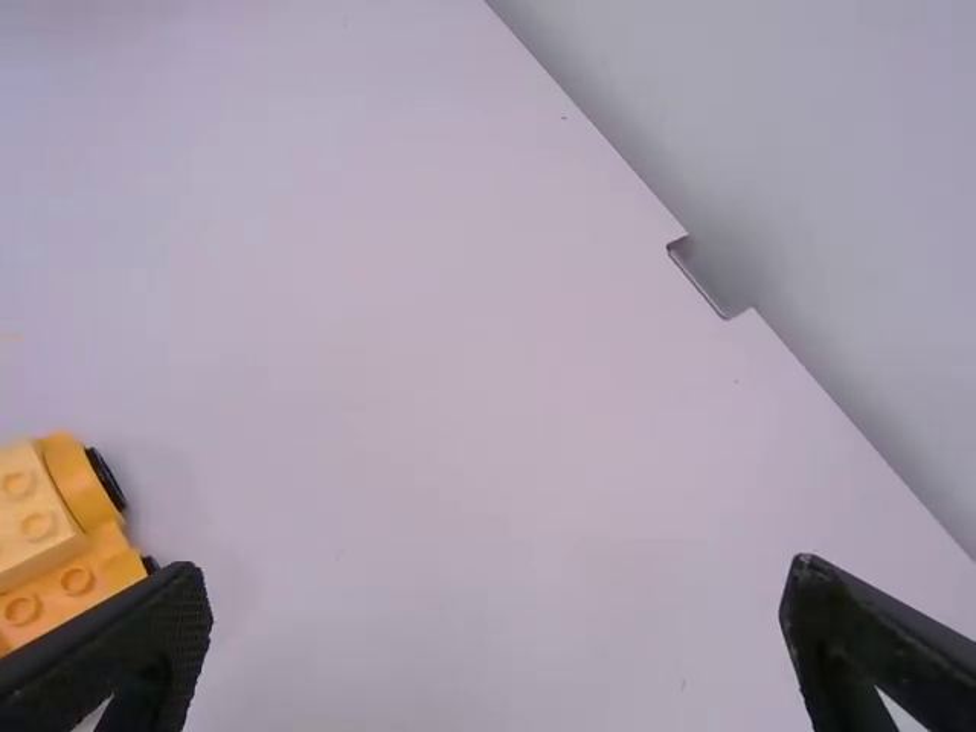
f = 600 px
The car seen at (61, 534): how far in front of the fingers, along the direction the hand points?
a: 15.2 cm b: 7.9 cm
b
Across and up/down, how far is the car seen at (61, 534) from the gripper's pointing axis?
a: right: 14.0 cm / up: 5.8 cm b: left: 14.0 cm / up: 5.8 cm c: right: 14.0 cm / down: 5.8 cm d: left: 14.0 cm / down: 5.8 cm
d
